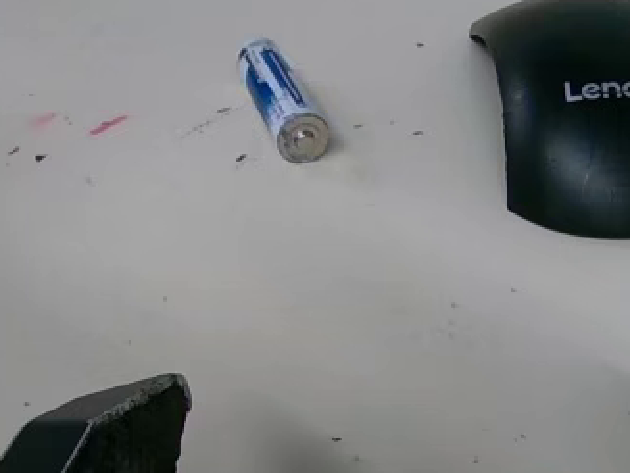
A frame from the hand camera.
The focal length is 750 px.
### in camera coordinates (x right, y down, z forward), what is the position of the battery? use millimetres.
(-18, -55, 187)

